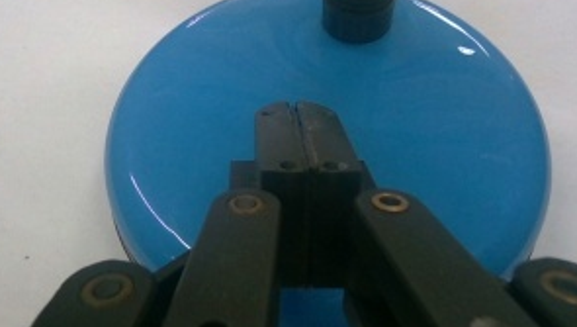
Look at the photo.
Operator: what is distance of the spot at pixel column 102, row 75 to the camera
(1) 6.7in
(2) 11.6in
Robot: (1) 6.7in
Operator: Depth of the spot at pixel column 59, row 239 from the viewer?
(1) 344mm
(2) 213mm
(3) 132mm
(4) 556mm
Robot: (3) 132mm
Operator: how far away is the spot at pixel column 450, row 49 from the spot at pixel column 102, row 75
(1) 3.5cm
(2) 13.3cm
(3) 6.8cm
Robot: (2) 13.3cm
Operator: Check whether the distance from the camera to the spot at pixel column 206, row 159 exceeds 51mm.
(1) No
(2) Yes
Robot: (2) Yes
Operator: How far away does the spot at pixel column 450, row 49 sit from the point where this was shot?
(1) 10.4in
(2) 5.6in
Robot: (2) 5.6in
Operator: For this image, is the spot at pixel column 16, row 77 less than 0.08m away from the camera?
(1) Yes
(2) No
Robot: (2) No
